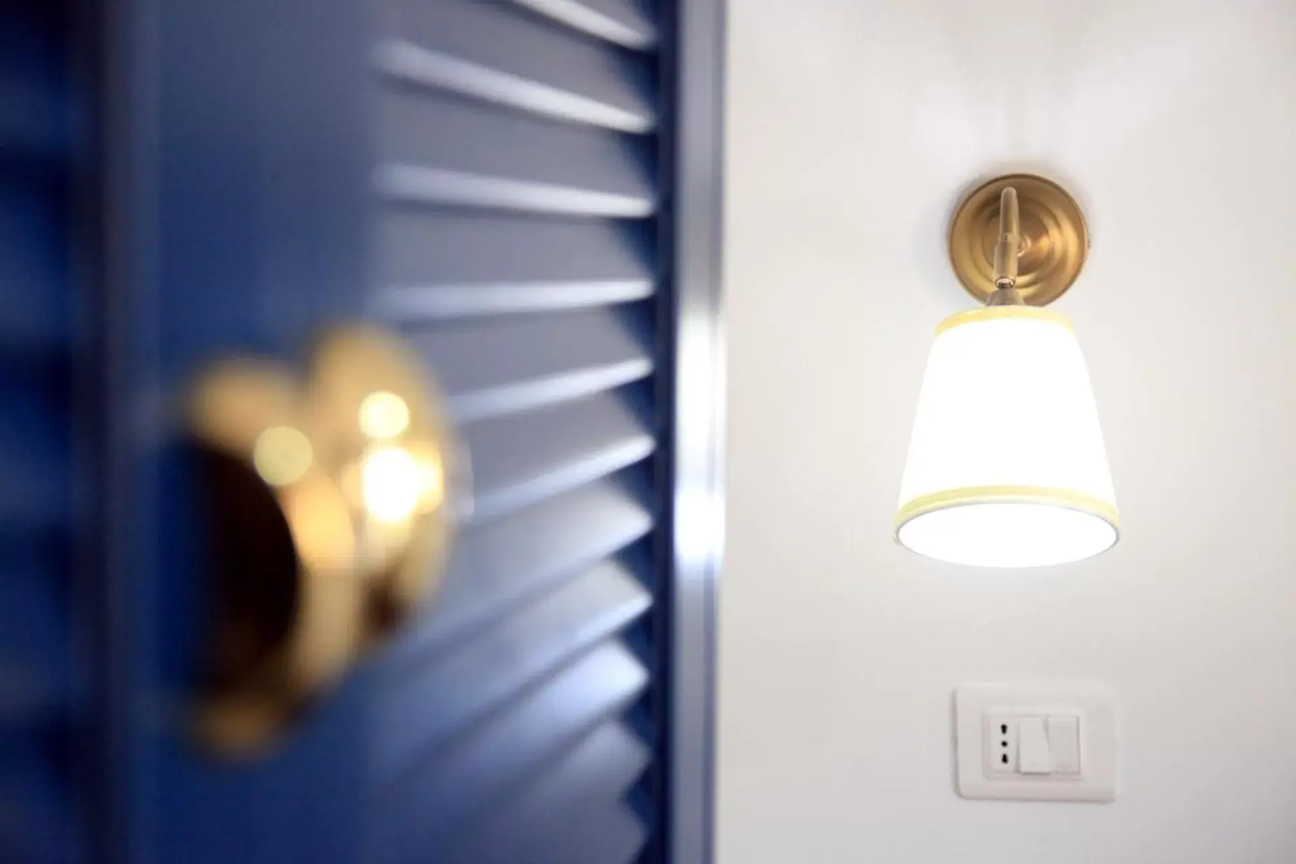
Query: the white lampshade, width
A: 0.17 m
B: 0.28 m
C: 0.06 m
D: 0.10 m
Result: A
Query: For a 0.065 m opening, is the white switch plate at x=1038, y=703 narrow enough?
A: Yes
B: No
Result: B
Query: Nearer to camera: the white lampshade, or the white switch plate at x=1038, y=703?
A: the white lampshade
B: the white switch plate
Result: A
